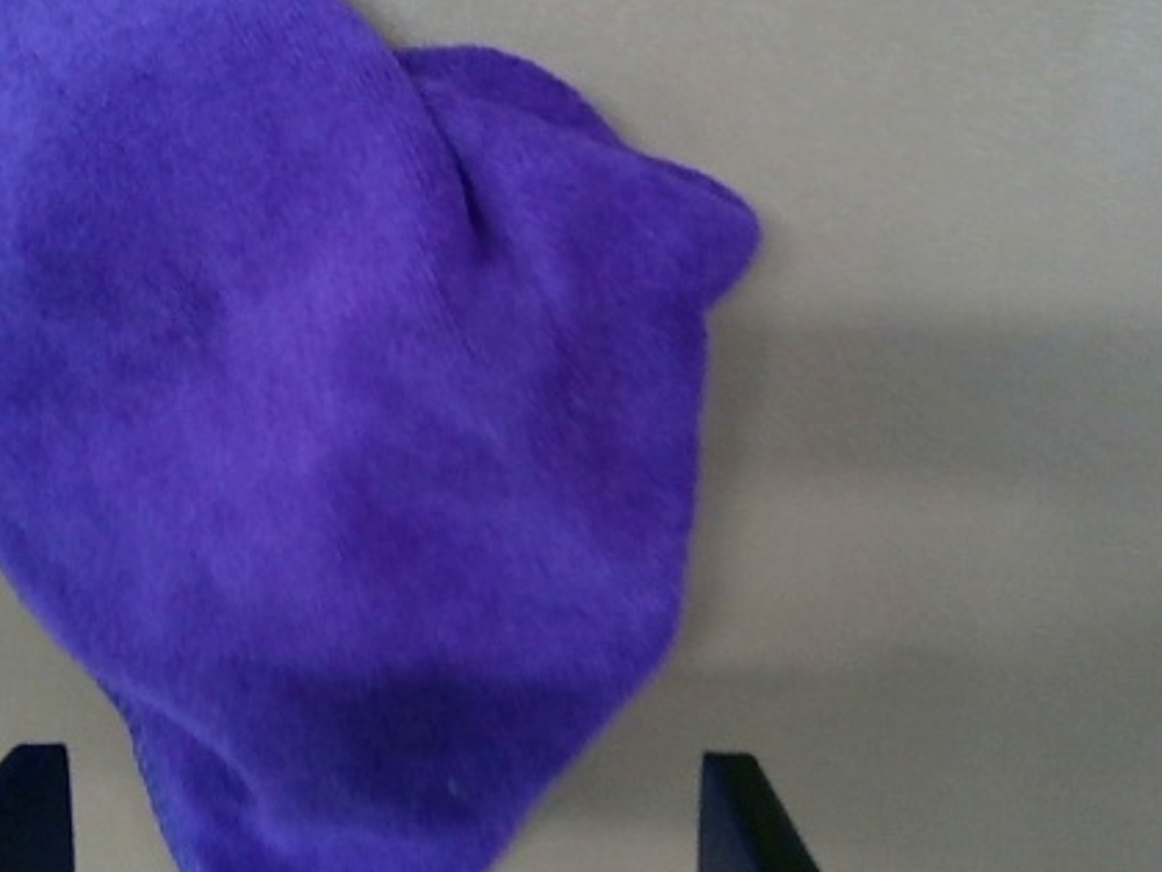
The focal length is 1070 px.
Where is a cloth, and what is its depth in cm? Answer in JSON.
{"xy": [283, 336], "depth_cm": 18.4}
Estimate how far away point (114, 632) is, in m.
0.208
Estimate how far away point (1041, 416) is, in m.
0.202
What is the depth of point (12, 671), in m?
0.235
